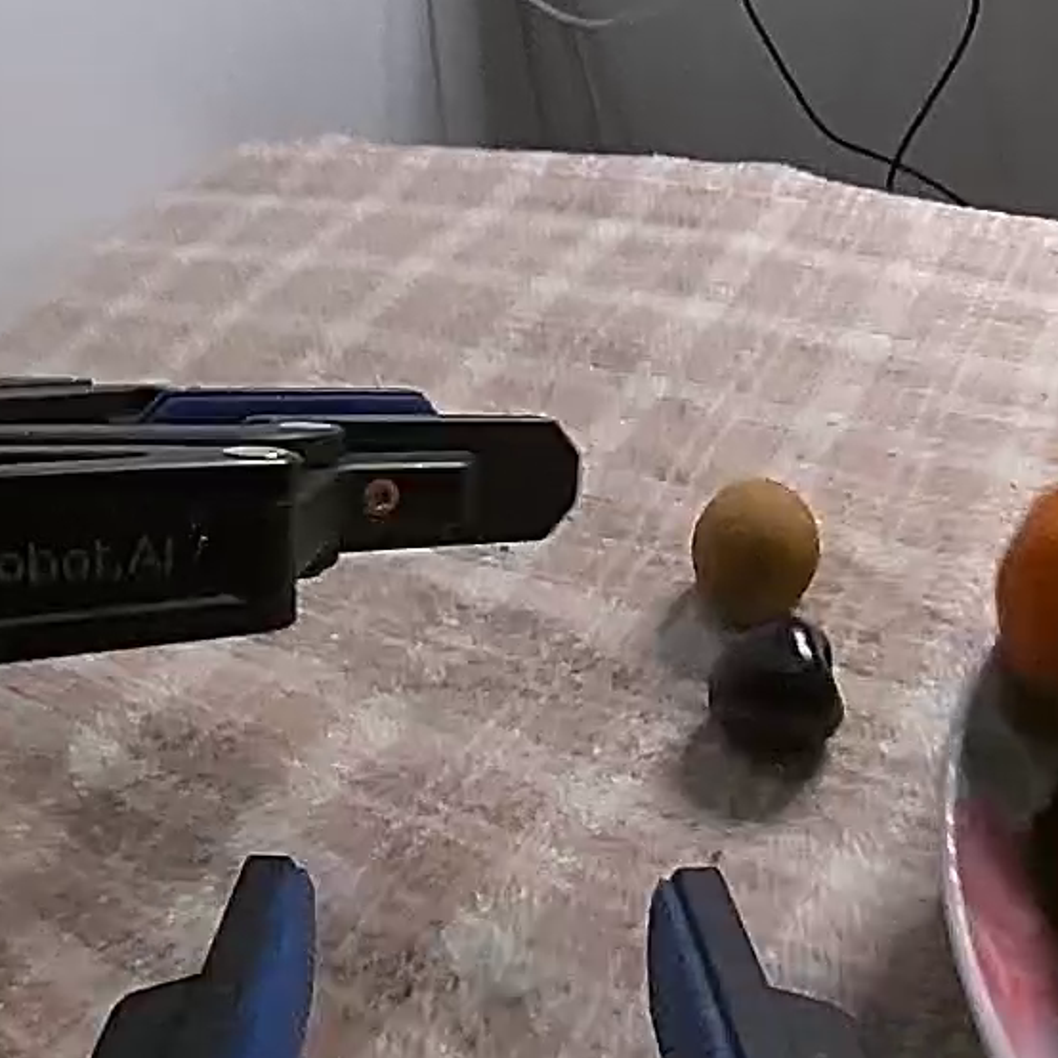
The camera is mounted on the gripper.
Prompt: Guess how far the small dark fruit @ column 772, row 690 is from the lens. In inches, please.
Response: 7.8

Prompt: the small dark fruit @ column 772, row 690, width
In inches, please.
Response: 0.9

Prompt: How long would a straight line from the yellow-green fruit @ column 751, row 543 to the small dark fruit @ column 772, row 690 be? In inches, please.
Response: 1.4

